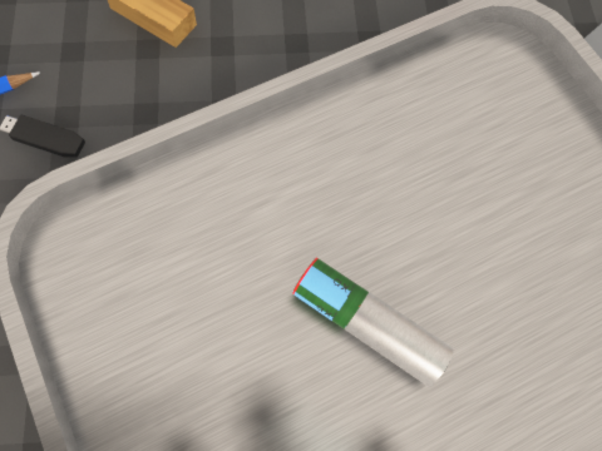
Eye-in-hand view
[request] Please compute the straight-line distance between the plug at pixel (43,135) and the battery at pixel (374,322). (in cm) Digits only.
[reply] 17.5
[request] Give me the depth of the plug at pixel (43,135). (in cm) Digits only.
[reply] 24.3
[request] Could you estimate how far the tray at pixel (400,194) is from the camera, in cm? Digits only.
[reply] 24.5
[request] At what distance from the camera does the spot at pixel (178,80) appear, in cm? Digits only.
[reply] 26.4
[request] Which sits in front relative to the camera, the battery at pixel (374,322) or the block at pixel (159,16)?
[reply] battery
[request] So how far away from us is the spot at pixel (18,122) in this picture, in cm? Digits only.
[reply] 24.4
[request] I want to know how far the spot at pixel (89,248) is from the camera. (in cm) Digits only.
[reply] 22.6
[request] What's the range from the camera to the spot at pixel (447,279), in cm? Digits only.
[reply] 23.3
